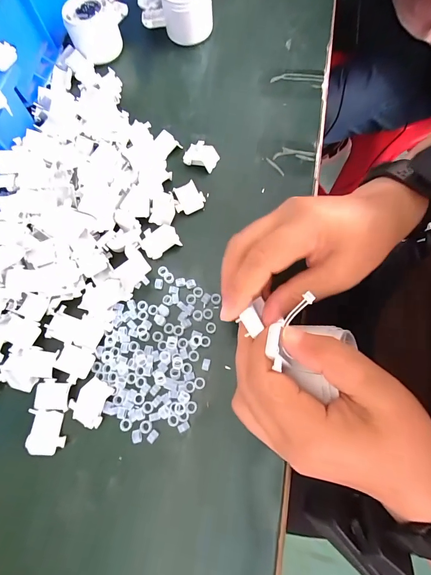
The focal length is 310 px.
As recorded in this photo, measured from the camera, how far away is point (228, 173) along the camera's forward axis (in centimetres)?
31.2

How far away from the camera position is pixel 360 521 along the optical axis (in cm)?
21.4

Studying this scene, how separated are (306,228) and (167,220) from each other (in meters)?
0.146

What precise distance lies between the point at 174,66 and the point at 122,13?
97 millimetres

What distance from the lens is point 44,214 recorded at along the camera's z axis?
279 mm

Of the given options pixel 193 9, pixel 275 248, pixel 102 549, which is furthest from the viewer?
pixel 193 9

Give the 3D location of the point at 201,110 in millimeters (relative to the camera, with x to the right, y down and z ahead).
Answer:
(-16, -201, 336)

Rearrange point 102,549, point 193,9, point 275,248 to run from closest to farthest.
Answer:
point 275,248, point 102,549, point 193,9

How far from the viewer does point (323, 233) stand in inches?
7.89

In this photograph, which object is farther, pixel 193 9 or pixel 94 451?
pixel 193 9

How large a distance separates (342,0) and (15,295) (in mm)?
950

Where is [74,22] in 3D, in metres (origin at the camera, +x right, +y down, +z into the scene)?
(-0.159, -0.300, 0.318)

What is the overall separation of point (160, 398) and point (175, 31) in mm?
409

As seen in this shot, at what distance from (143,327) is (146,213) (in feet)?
0.355

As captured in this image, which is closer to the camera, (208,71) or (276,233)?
(276,233)

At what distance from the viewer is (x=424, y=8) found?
0.511 m

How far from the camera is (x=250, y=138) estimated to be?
31.6cm

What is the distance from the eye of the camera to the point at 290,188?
11.98 inches

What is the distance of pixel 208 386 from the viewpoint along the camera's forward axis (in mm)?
263

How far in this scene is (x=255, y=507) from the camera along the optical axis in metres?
0.238

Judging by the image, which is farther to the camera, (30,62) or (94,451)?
(30,62)

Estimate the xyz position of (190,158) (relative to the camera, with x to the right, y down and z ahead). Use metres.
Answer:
(-0.026, -0.135, 0.312)

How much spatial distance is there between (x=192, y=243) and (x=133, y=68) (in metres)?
0.247
